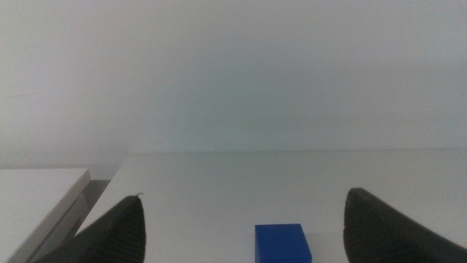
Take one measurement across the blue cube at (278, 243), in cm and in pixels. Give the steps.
Actual size ≈ 5.3 cm
Edge pixels: (255, 243), (307, 243)
Size in pixels = 307 - 255 = 52 px
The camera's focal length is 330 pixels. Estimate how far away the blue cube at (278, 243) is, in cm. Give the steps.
Depth = focal length × actual size / size in pixels = 330 × 5.3 / 52 = 33.6 cm
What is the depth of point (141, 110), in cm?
62.5
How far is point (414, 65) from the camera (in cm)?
59.0
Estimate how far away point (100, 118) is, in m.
0.632
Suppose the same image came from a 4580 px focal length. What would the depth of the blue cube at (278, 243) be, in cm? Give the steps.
Depth = focal length × actual size / size in pixels = 4580 × 5.3 / 52 = 466.8 cm
